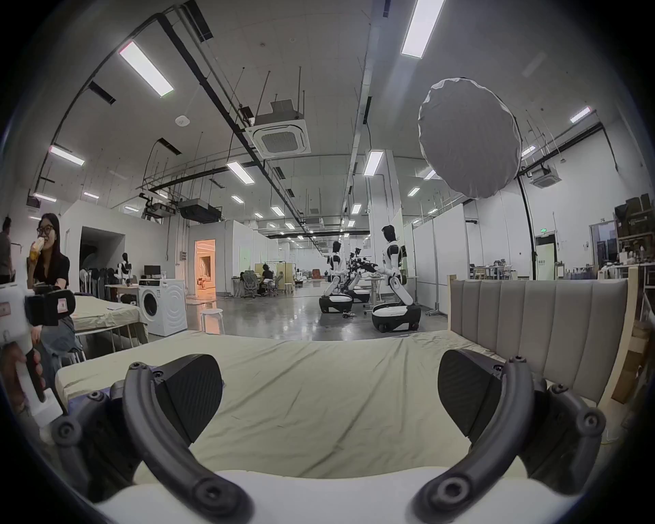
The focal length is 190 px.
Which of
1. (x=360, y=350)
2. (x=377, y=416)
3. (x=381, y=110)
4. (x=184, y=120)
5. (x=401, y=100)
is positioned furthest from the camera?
(x=381, y=110)

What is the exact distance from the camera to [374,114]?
4491 mm

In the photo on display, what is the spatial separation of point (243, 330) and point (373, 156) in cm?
452.4

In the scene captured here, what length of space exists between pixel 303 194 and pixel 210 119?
5.705 metres

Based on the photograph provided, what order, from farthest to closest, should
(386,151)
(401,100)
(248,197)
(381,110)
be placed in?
(248,197) → (386,151) → (381,110) → (401,100)

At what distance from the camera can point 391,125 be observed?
4910 millimetres

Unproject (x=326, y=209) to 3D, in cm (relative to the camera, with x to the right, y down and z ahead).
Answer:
(-3.2, -261.0, 938.9)

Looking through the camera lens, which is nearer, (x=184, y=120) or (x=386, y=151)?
(x=184, y=120)

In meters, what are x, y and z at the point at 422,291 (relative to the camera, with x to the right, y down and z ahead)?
(2.132, 0.655, 4.007)

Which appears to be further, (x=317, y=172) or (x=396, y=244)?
(x=317, y=172)

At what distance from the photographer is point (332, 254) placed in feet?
14.143

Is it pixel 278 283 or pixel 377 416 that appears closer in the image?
pixel 377 416

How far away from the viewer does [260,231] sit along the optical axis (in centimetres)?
899.8

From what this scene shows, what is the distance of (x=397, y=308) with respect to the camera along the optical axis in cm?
264.4

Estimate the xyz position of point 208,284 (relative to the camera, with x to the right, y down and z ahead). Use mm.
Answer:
(-5151, 942, 7431)

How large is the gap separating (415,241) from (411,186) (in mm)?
5377

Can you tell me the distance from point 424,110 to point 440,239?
256.6 centimetres

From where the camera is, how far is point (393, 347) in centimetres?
99.0

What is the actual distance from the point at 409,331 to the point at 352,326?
0.961 m

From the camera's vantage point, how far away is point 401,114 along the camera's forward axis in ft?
14.237

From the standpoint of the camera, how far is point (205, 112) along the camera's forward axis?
359.5cm

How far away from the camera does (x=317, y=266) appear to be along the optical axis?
29.006 feet

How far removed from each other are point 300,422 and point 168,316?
289.6cm
